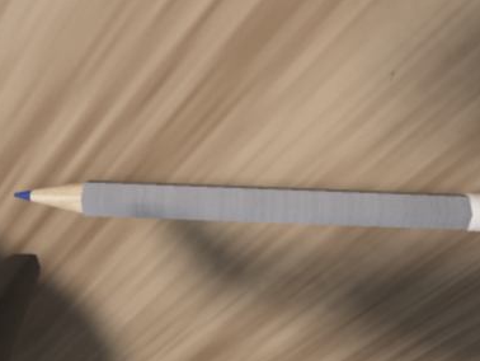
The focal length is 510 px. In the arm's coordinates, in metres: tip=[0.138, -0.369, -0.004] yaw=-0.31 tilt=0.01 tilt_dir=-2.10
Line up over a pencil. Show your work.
Pencil: pixel (285, 205)
Going straight down, the gripper lands at: (268, 151)
Error right in the picture ≈ 0.005 m
Error up in the picture ≈ -0.011 m
Picture right, in the arm's axes = (cos(yaw), sin(yaw)) = (cos(-0.31), sin(-0.31)) = (0.952, -0.305)
Picture up, in the arm's axes = (-sin(yaw), cos(yaw)) = (0.305, 0.952)
Move = error right × picture right + error up × picture up = 0.005 × (0.952, -0.305) + (-0.011) × (0.305, 0.952) = (0.001, -0.012) m
Goal = tip + move = (0.138, -0.369) + (0.001, -0.012) = (0.139, -0.381) m
Distance to move = √(0.001² + (-0.012)²) = 0.012 m
Lined up to begin with (within 0.02 m)? 0.012 < 0.02, so yes
